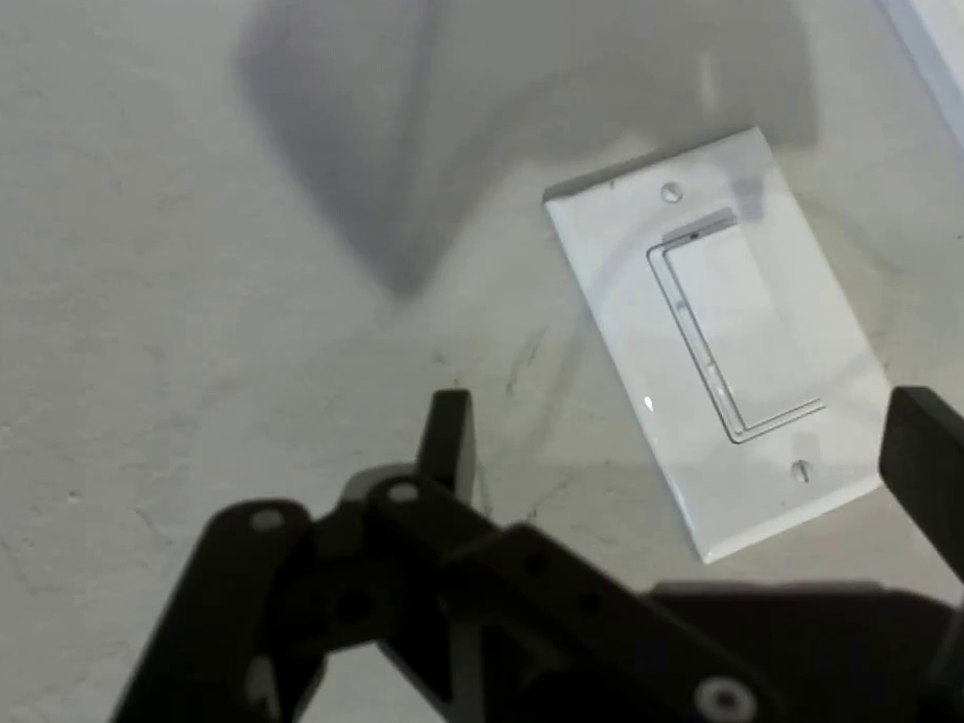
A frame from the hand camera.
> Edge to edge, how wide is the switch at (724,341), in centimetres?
about 7.7 cm
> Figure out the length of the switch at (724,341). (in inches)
about 4.9 in
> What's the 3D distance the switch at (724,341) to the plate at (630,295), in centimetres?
about 3.2 cm
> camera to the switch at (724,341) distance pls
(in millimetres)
about 232 mm
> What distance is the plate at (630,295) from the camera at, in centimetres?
about 23.4 cm
